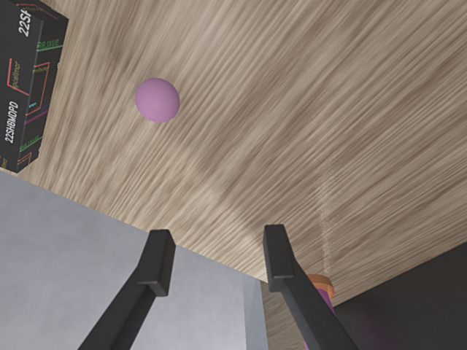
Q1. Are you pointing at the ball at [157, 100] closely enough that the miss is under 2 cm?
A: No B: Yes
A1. A: No

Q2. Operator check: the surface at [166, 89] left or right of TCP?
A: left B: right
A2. A: left

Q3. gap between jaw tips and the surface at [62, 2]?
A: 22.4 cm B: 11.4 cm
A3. A: 22.4 cm

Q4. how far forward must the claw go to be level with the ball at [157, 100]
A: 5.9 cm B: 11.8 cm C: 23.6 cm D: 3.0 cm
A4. B: 11.8 cm

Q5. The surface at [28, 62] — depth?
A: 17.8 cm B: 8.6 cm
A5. A: 17.8 cm

